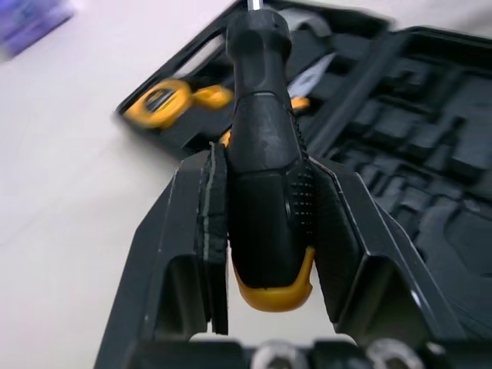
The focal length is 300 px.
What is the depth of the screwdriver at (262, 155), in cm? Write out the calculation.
Physical span ≈ 2.2 cm
Edges: (227, 156), (305, 154)
Span in pixels = √((305 - 227)² + (156 - 154)²) = 78 px
Distance from the camera = focal length · physical span / span in pixels = 300 · 2.2 / 78 = 8.5 cm
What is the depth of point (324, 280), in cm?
7.2
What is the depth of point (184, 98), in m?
0.286
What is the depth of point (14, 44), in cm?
50.9
